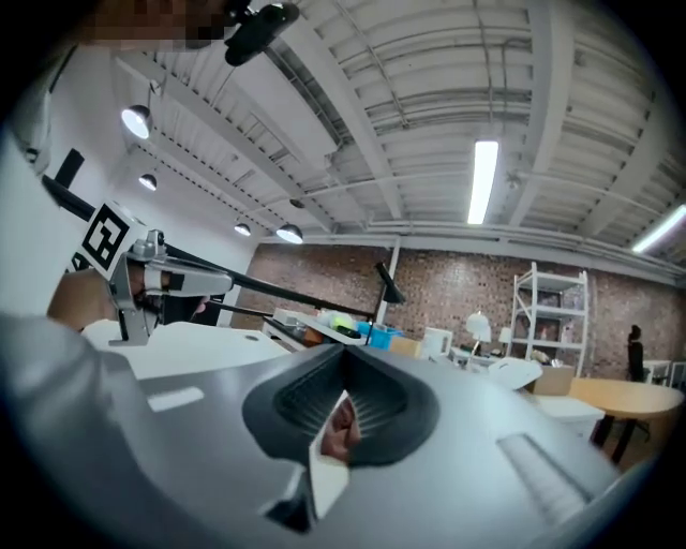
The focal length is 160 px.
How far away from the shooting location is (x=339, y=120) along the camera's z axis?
158.2 centimetres

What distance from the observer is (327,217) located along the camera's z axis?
3865 millimetres

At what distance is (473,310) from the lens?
209.4cm

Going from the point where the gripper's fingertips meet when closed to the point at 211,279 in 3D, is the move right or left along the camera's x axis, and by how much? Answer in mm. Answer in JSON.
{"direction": "left", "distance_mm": 149}

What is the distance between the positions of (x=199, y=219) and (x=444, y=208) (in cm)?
643.4

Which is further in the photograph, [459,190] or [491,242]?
[491,242]

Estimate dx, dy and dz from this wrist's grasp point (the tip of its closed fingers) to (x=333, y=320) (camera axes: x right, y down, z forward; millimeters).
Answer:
(-56, 242, 755)

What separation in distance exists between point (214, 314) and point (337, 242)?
173.33 inches

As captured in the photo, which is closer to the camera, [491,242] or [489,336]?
[489,336]

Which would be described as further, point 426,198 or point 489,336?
point 426,198

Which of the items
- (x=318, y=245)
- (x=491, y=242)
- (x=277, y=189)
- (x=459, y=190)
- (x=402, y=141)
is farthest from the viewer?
(x=318, y=245)

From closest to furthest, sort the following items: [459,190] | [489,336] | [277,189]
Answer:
[489,336]
[459,190]
[277,189]

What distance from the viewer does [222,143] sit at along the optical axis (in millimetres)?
2142

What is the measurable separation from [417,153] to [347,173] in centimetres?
112.5

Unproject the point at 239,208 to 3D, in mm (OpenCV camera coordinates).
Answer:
(-3543, -1948, 4671)

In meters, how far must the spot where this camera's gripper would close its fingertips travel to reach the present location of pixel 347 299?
3.249

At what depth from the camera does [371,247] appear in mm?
3477

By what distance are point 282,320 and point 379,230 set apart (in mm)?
2607

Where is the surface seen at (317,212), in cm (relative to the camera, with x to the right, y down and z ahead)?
(-63.6, -124.4, 359.0)

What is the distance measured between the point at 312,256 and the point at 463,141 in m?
3.877

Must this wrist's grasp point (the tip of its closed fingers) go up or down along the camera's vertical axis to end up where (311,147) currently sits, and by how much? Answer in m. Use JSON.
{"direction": "up", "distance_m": 1.576}

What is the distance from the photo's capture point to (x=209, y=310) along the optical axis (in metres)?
3.972

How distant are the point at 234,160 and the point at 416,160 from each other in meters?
3.419

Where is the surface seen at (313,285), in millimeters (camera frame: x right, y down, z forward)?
(-778, 466, 3877)

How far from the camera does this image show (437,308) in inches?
94.00

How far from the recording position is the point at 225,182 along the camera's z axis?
329.7 cm

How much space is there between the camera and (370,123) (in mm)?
1509
